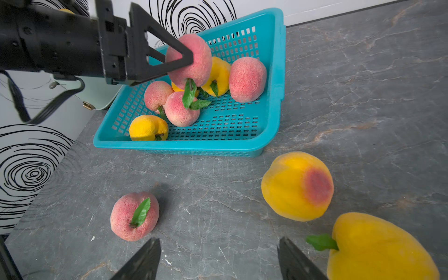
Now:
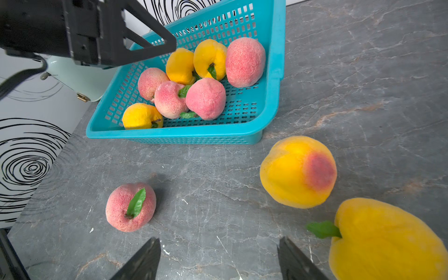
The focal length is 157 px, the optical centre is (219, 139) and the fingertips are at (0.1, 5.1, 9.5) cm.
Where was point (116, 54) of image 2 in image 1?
[140, 70]
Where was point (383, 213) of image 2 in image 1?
[376, 227]
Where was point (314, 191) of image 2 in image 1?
[312, 205]
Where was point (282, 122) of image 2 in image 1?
[282, 136]
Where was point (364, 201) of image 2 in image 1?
[360, 215]
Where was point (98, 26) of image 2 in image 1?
[125, 47]
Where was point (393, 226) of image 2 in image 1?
[385, 240]
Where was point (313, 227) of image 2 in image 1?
[312, 239]
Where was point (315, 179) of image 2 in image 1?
[313, 194]
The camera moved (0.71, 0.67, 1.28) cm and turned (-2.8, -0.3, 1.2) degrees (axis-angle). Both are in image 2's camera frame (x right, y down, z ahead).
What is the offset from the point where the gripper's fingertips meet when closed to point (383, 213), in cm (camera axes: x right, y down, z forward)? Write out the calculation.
Match in image 1: (376, 227)
Lens distortion: small
Without the rotation = (376, 227) rotated by (2.8, 0.3, -1.2) degrees = (375, 214)
Parallax in x = 375 - 383 = -8 px, too small to triangulate
Depth by eye ~ 12.2 cm
Right of the camera ~ 12.8 cm
Down from the camera ~ 5.4 cm
Offset = (right, down, depth) - fingertips = (12.8, 5.4, 12.2) - (0.1, 5.1, 9.5) = (12.7, 0.3, 2.7) cm
Would closing now pinch that exact spot? no
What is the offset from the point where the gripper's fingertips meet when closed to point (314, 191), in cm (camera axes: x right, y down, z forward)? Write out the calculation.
Match in image 1: (312, 205)
Lens distortion: small
Without the rotation = (312, 205) rotated by (2.8, 0.3, -1.2) degrees = (313, 194)
Parallax in y = 194 - 191 = 3 px, too small to triangulate
Depth by eye ~ 14.9 cm
Right of the camera ~ 9.0 cm
Down from the camera ~ 4.6 cm
Offset = (right, down, depth) - fingertips = (9.0, 4.6, 14.9) - (0.1, 5.1, 9.5) = (8.9, -0.5, 5.4) cm
Would closing now pinch that exact spot? no
